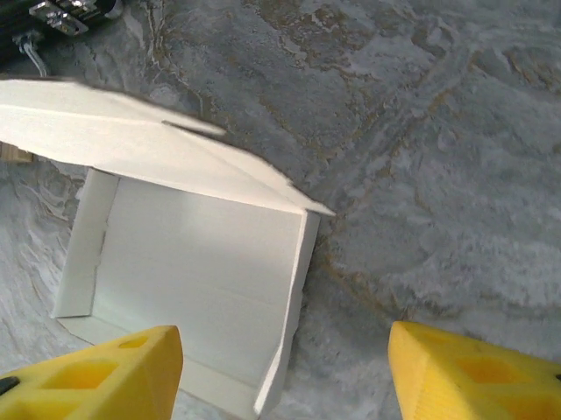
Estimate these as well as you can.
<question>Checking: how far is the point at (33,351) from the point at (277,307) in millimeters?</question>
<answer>They're about 268mm apart.</answer>
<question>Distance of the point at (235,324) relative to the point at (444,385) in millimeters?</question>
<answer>Around 209mm.</answer>
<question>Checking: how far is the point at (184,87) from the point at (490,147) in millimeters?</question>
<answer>They're about 236mm apart.</answer>
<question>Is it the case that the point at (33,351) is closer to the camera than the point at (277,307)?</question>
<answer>no</answer>
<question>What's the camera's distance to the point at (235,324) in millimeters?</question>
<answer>Roughly 255mm.</answer>
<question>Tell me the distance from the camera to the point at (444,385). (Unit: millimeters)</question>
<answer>Estimated at 64mm.</answer>
